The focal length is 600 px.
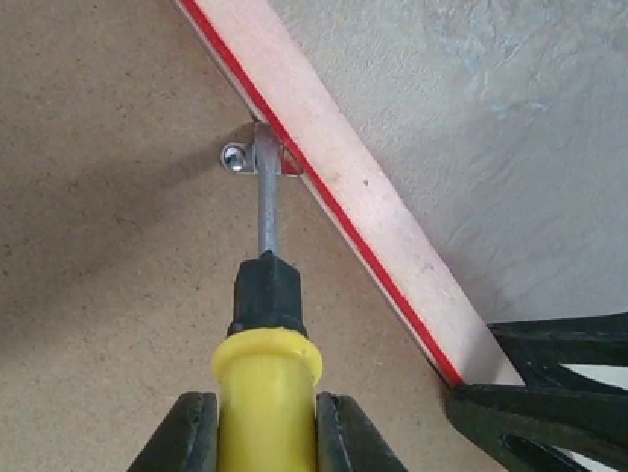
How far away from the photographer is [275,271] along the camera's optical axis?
0.356ft

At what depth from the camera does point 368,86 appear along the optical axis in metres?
0.176

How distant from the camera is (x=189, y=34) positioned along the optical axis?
143 millimetres

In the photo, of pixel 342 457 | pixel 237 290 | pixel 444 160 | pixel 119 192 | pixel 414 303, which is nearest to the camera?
pixel 342 457

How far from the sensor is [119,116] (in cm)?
13.6

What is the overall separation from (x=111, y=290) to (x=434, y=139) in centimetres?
10.7

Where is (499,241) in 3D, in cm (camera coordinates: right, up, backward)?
(6.0, -0.2, -19.8)

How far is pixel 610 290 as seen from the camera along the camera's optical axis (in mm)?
221

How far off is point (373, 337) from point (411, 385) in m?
0.020

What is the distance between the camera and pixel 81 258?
13.2cm

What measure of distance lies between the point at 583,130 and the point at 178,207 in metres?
0.150

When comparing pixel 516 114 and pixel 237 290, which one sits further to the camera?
pixel 516 114

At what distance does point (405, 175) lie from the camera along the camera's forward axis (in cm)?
18.2

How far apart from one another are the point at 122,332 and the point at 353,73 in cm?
9.7

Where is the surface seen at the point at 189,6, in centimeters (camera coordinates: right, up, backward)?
(-3.0, 5.5, -14.0)

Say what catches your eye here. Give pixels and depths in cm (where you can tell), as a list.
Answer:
- small metal clip (237, 157): 14.8 cm
- yellow-handled screwdriver (263, 462)

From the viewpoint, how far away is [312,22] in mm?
168

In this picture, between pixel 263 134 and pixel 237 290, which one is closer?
pixel 237 290
